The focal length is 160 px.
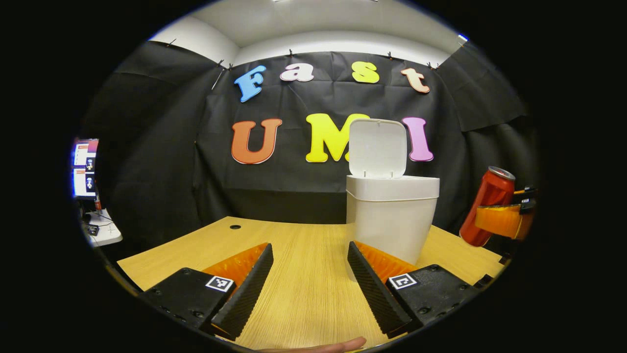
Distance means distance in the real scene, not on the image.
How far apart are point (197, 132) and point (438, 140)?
1394 millimetres

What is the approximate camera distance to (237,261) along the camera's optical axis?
9.7 cm

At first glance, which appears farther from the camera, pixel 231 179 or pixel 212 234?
pixel 231 179

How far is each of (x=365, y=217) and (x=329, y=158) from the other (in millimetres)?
510

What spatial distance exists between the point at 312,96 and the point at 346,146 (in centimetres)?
38.1

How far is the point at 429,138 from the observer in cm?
67.5

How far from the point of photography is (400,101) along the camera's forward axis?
27.51 inches

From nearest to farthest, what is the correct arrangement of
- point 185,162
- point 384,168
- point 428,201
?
point 428,201 < point 384,168 < point 185,162

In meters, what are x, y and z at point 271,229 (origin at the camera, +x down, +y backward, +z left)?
(0.218, -0.580, 0.160)

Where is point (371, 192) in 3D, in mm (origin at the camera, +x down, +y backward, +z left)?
(21, -243, -98)

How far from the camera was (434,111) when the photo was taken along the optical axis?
659mm

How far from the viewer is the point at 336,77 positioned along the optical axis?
0.740 meters

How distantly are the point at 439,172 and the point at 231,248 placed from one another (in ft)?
3.448

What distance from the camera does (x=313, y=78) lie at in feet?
2.450

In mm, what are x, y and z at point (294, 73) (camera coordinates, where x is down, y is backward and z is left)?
(-744, -739, 109)

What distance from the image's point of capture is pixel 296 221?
70.5 cm

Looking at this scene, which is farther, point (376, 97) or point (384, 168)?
point (376, 97)

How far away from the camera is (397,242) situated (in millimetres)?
246

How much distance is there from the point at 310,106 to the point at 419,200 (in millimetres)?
732

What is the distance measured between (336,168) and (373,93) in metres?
0.564

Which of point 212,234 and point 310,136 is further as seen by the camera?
point 310,136

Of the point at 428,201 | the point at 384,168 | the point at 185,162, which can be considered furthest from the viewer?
the point at 185,162

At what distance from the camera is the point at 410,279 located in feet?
0.201
